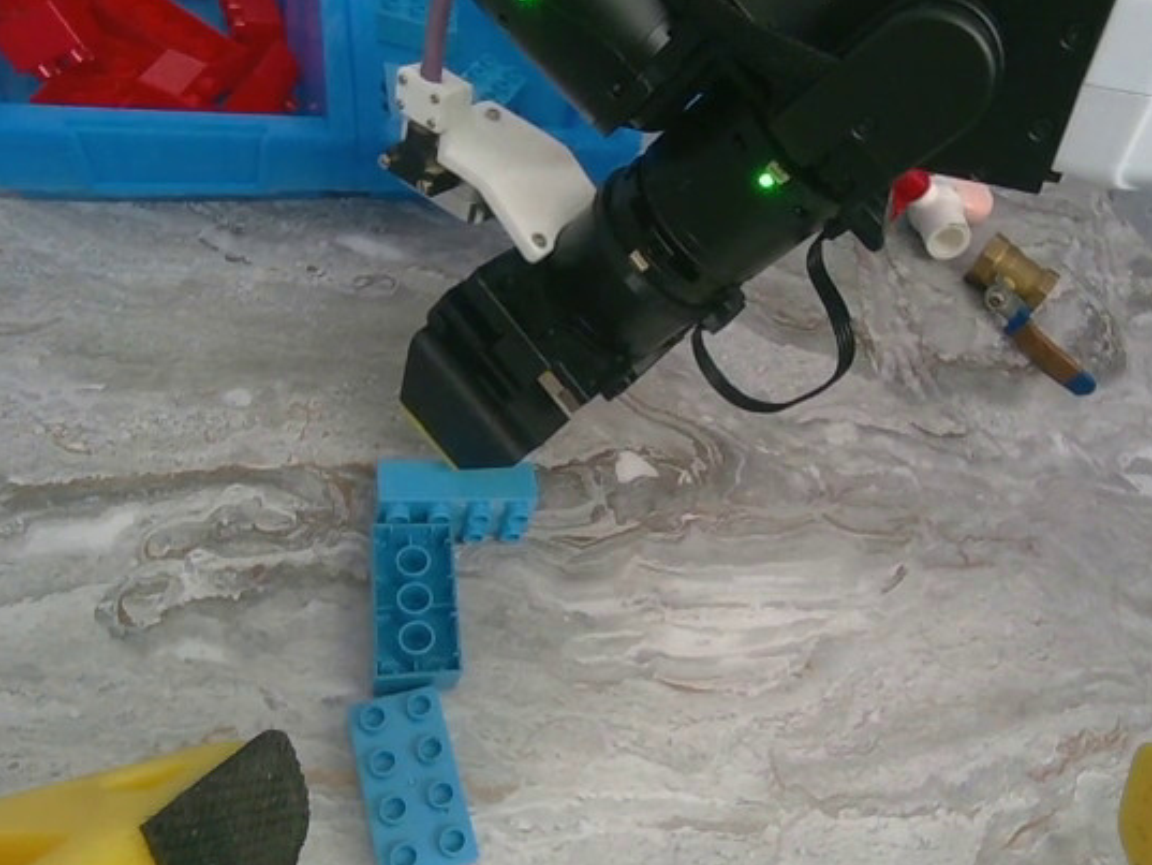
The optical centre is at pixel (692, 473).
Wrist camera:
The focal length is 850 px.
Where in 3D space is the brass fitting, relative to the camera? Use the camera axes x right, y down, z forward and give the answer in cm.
(22.0, -14.8, 59.0)
